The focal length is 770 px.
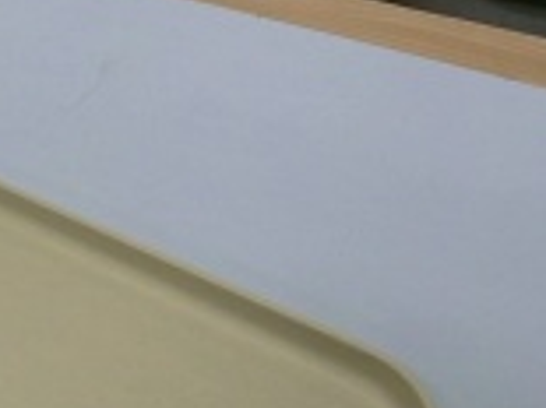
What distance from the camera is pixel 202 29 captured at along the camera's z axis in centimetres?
45.2

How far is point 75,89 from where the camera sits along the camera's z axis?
399 millimetres

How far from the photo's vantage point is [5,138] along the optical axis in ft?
1.196

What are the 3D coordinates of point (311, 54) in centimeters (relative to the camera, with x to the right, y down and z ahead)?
(2.1, -8.4, 43.1)

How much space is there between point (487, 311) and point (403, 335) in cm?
3.5

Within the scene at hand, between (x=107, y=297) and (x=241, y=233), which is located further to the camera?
(x=241, y=233)

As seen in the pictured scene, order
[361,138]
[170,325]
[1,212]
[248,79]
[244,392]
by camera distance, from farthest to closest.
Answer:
[248,79], [361,138], [1,212], [170,325], [244,392]

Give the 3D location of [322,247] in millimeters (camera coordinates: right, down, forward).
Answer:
(19, 17, 311)

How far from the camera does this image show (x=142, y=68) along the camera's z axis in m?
0.417

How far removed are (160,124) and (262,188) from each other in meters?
0.070

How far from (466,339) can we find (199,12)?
280mm

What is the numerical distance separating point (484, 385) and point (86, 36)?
0.303 meters

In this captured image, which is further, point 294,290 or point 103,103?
point 103,103

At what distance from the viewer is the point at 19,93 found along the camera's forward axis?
0.396 metres

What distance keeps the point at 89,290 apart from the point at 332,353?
0.095m

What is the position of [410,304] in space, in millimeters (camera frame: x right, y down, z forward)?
(50, 37, 290)

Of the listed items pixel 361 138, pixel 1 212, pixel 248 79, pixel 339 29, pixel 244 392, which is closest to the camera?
pixel 244 392

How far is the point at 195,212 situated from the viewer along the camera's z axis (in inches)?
12.81

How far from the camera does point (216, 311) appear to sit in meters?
0.277

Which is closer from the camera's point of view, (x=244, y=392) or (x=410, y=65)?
(x=244, y=392)

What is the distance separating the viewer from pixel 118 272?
0.959ft

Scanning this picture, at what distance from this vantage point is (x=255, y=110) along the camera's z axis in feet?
1.267

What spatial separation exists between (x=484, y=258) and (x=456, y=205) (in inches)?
1.28
